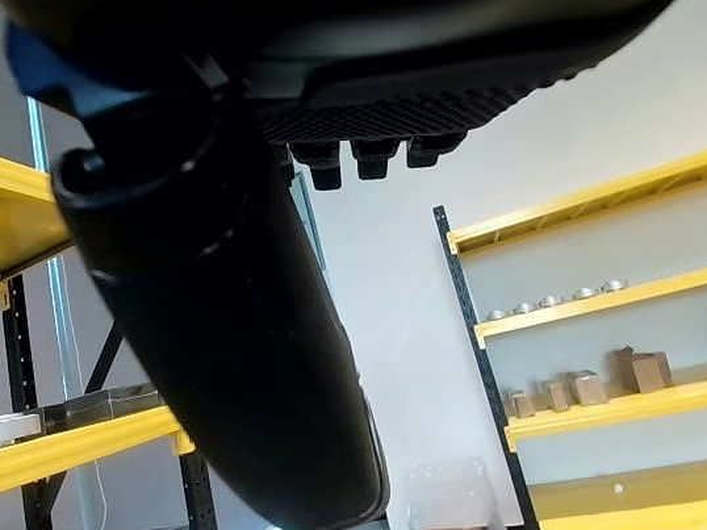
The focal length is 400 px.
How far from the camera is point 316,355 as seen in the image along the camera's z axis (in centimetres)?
6.5

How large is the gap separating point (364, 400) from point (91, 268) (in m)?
0.055

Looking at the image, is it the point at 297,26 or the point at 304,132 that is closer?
the point at 297,26

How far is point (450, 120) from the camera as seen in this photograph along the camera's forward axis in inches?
3.09

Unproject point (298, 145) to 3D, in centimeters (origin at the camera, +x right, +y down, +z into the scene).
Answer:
(-1.2, -2.7, 9.1)

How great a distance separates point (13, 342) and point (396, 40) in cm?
102.3

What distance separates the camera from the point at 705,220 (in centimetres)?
144.8

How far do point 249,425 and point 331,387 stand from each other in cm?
1.5

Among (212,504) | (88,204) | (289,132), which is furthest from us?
(212,504)

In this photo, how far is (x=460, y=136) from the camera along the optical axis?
0.332ft

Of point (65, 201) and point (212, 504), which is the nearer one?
point (65, 201)

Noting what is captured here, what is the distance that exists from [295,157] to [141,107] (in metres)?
0.050

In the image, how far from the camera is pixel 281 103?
0.204 feet

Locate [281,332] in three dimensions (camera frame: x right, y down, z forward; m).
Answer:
(-0.011, 0.010, 0.060)

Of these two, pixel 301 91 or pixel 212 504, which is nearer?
pixel 301 91

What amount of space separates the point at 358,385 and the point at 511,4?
0.210 feet

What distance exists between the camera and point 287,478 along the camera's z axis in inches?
2.66

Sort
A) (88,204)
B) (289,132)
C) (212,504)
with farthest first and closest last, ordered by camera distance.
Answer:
(212,504) → (289,132) → (88,204)

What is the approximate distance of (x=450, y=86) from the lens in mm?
64

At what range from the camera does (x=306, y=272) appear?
0.208ft

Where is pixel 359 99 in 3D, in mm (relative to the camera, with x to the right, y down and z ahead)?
(1, -27, 65)

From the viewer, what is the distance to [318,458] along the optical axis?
0.226 ft
